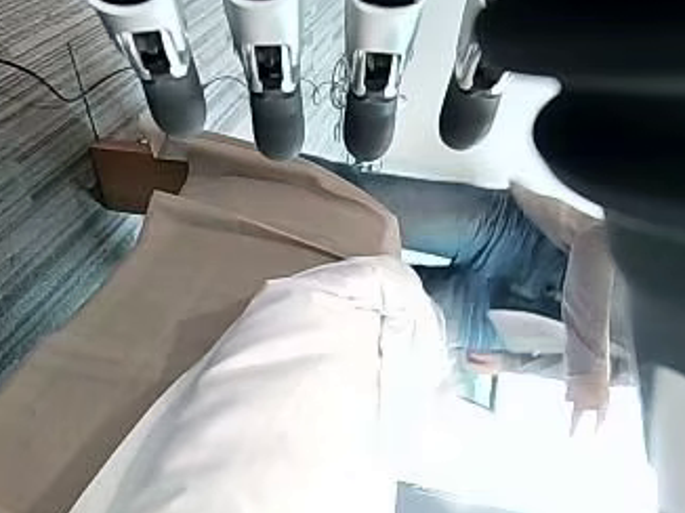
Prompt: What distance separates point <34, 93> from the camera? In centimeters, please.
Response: 98.6

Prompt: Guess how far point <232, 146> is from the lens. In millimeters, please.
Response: 971

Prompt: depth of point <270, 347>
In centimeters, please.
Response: 65.8

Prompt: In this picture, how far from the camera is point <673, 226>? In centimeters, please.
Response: 7.5

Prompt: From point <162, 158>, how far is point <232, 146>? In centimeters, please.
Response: 14.4

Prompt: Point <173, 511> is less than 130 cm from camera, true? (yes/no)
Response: yes

